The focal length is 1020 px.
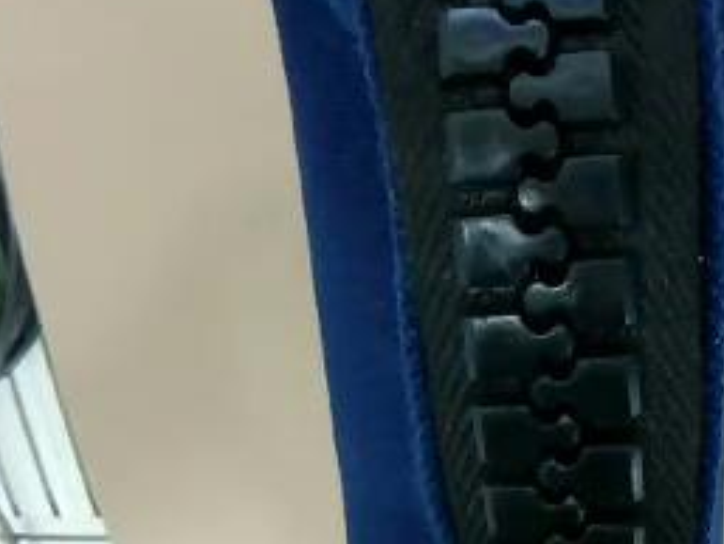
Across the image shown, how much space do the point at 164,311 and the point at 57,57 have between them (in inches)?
4.05

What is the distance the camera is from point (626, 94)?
0.221ft

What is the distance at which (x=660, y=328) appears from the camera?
72 millimetres

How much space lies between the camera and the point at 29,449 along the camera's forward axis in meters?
0.593

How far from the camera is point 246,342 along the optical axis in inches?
15.18

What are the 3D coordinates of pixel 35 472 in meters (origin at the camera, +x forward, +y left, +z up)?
(0.600, 0.203, -0.119)

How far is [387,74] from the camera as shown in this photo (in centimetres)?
7.2

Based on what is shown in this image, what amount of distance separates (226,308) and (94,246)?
5.7cm

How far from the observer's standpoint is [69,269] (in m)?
0.389

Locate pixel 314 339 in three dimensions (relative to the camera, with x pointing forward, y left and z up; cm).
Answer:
(37.9, 1.8, -2.5)

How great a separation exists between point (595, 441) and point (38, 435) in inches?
22.07

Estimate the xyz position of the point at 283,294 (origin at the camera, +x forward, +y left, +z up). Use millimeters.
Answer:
(375, 29, -8)

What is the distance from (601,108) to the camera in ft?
0.221

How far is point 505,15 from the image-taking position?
67 millimetres

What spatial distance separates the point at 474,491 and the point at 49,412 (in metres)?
0.538

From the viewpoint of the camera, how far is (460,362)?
0.076 m
